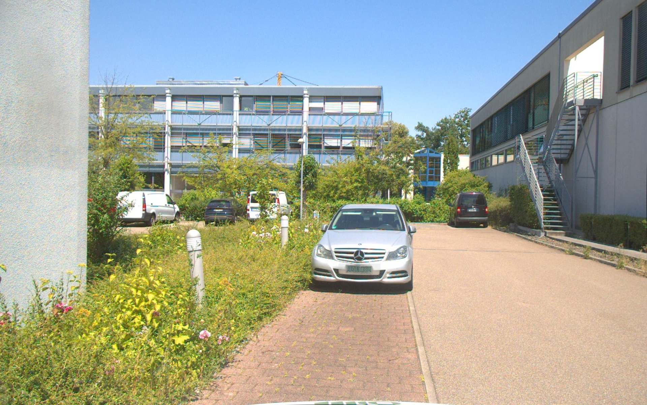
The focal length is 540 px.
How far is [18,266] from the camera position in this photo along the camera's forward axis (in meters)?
8.81

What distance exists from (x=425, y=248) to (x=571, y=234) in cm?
758

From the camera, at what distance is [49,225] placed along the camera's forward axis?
952cm

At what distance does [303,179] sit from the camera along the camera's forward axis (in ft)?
102

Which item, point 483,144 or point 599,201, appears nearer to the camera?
point 599,201

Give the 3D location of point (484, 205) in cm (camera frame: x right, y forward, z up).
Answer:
(829, 2897, -33)

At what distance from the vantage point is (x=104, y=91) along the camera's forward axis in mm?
39405

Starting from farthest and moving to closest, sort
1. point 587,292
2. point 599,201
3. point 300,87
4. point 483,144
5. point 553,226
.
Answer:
point 483,144, point 300,87, point 553,226, point 599,201, point 587,292

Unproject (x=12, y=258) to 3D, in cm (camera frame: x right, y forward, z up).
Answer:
(-504, 868, -89)

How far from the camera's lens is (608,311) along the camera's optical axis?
792 cm

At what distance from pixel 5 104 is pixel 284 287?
511 cm

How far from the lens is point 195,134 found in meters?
47.3

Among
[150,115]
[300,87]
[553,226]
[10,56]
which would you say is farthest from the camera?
[300,87]

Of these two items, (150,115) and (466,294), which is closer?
(466,294)

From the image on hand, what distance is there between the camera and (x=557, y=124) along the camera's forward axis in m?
27.4

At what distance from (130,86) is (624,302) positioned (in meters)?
39.8

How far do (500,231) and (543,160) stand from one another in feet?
12.3

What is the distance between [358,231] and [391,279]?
1.27m

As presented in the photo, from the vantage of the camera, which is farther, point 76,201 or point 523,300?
point 76,201

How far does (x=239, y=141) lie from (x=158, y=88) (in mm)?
13490

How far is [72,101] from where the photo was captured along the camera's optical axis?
10100 mm

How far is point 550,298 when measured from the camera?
8.90 m

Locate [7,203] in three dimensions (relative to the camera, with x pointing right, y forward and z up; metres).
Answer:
(-5.06, 8.58, -0.06)
